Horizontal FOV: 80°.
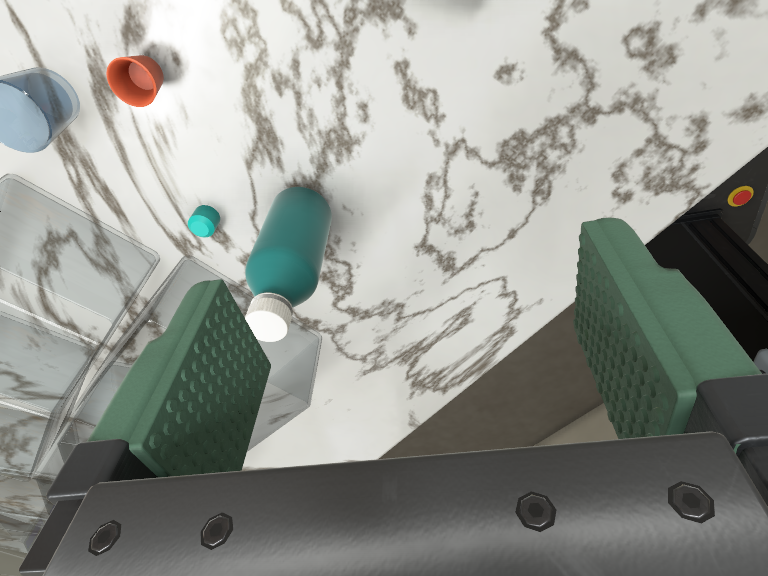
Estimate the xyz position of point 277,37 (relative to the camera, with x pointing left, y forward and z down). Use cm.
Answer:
(7.7, 33.1, -18.2)

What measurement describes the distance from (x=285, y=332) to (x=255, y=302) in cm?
2.9

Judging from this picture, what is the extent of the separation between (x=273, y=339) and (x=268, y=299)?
0.096 ft

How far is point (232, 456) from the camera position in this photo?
11.8 cm

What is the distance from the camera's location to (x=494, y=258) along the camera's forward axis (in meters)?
0.45

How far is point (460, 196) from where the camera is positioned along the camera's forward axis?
41.0cm

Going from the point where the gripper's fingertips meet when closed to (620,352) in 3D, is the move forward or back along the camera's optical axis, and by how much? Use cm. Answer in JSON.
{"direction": "back", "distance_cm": 3.6}

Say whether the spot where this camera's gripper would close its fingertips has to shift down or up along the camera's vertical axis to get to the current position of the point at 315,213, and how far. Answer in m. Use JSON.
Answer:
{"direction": "up", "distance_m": 0.067}

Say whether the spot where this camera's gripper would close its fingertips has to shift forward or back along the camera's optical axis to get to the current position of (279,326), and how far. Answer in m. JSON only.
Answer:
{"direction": "forward", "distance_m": 0.176}

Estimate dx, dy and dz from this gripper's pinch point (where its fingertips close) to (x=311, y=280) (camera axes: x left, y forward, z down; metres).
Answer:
(0.060, 0.211, -0.010)

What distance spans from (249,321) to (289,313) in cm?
2.7

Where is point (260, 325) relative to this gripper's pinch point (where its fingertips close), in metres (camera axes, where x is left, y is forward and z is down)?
(0.089, 0.176, 0.021)

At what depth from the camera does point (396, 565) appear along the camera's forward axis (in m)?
0.06

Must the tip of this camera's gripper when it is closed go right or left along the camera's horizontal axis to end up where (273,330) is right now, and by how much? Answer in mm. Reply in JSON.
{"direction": "left", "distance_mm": 81}

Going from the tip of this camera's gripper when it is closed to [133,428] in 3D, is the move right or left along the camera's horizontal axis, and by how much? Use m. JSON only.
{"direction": "left", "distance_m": 0.056}

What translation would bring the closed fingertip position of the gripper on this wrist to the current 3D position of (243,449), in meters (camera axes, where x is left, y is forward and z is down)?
(0.044, -0.006, 0.040)

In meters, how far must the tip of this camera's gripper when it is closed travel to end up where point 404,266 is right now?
0.33

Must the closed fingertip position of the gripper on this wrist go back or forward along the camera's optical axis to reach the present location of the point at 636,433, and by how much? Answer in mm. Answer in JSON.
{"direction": "back", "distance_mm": 39}

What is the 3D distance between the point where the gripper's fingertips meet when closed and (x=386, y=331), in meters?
0.40

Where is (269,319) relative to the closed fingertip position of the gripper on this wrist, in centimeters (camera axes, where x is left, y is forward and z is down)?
(8.2, 17.2, 1.7)
